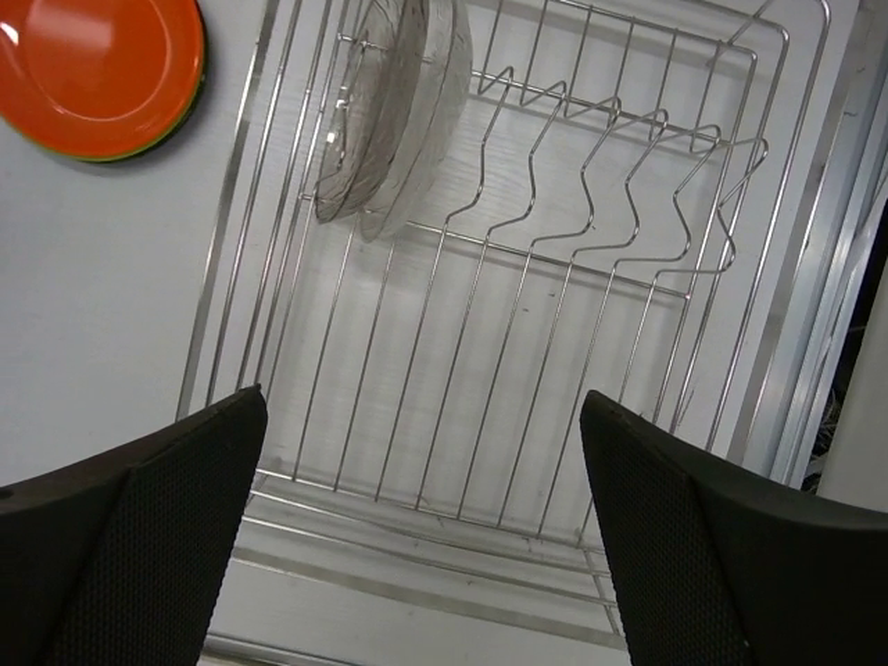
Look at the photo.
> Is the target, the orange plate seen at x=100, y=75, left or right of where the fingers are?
left
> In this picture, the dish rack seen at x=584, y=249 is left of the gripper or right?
right
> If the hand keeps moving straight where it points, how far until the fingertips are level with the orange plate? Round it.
0.29 m
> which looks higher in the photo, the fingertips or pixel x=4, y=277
pixel x=4, y=277
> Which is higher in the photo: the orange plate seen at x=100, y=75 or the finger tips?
the orange plate seen at x=100, y=75
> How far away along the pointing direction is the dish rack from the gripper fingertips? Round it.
0.22 m
